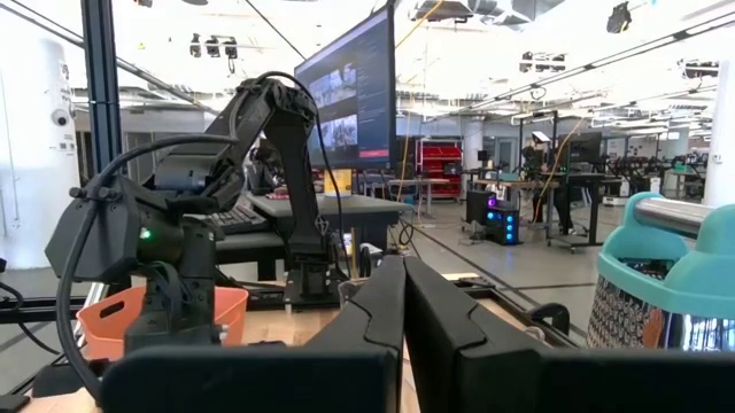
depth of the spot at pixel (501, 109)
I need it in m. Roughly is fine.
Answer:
5.56
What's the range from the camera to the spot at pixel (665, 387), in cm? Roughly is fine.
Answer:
3
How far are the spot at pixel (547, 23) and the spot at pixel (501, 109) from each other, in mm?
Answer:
1244
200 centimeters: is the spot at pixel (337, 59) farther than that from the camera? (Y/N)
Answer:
N
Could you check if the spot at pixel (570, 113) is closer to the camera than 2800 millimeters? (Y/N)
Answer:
N
